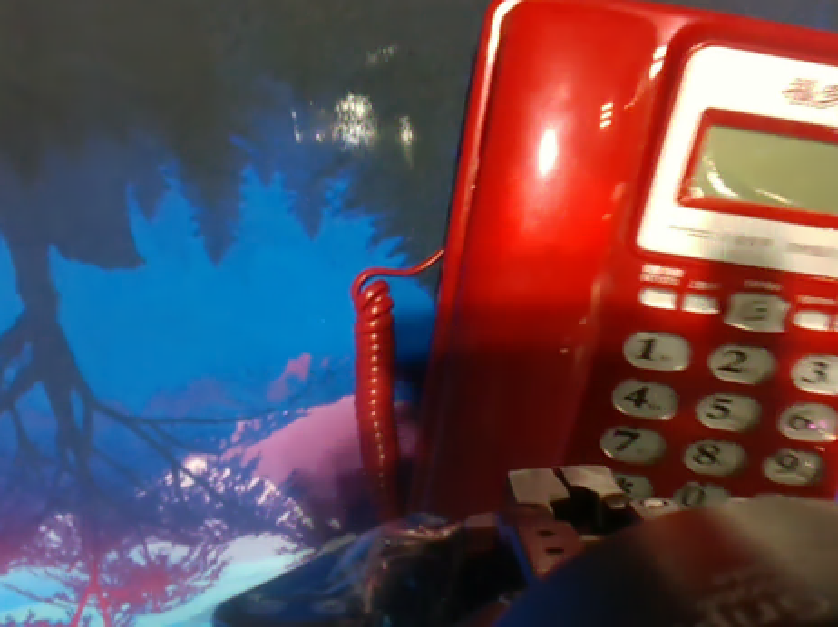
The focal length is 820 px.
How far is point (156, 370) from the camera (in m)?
0.330
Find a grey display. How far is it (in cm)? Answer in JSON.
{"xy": [799, 167], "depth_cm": 27.1}
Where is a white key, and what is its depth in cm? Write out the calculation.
Pixel: (726, 410)
Edge pixels: (697, 407), (758, 416)
Apparent span = √((758 − 697)² + (416 − 407)²) = 62 px
Physical span ≈ 2.2 cm
Depth = focal length × physical span ÷ apparent span = 820 × 2.2 ÷ 62 = 29.1 cm
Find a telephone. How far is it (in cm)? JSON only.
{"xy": [695, 285], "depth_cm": 28.4}
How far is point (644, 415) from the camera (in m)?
0.298
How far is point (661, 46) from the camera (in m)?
0.262
